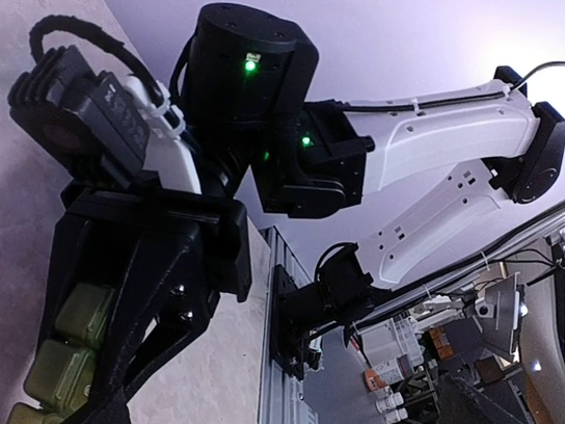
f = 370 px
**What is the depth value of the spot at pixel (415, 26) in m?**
0.537

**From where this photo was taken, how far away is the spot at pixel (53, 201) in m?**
0.222

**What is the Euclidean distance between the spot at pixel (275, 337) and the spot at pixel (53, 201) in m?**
0.310

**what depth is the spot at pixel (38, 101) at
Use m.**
0.087

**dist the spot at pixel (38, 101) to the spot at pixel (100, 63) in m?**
0.341

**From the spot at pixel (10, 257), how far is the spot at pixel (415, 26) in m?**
0.627

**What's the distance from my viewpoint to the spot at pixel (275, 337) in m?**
0.437

